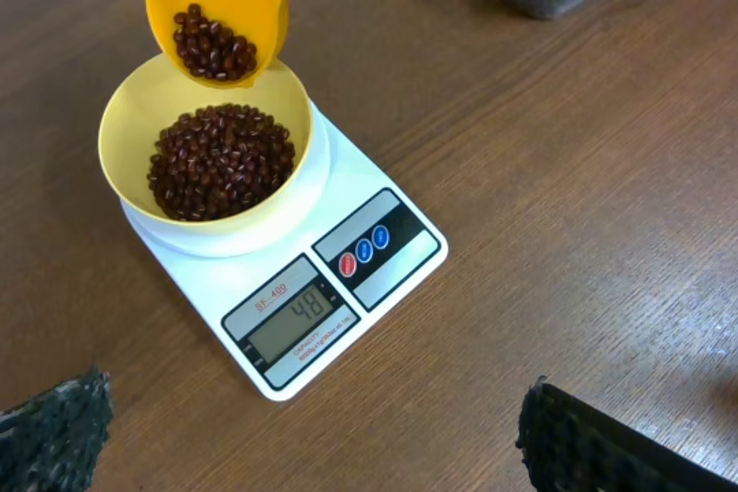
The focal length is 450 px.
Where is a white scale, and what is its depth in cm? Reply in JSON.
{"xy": [291, 298], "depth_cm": 27.7}
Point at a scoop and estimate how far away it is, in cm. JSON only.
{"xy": [246, 22], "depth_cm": 20.2}
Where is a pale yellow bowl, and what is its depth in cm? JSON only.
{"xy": [159, 94], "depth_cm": 27.7}
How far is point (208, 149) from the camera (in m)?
0.28
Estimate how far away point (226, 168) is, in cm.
27.4
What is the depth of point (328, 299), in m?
0.28
